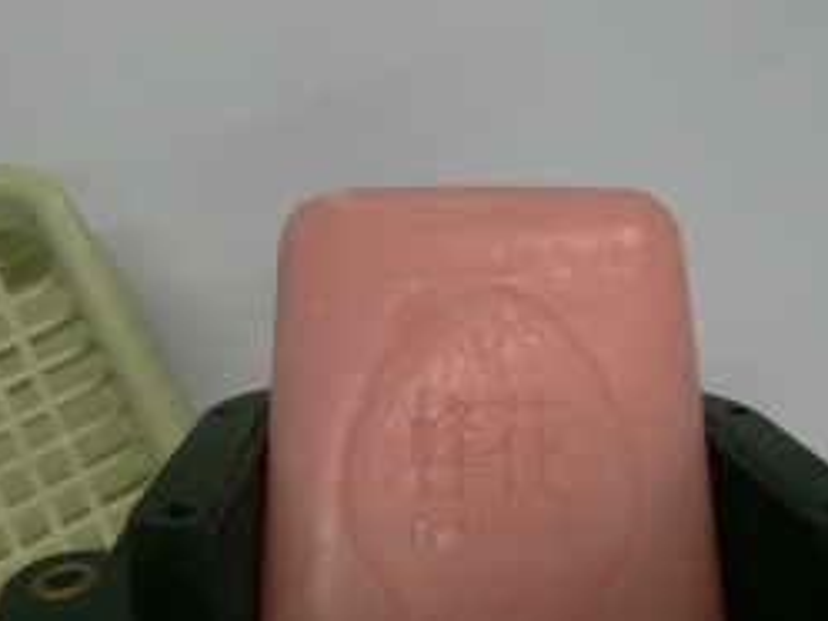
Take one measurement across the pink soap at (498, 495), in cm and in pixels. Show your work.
Physical size ≈ 4.6 cm
Endpoints: (268, 495), (709, 495)
Apparent size = 709 - 268 = 441 px
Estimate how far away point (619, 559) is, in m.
0.070
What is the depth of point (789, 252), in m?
0.201
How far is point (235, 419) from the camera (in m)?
0.086
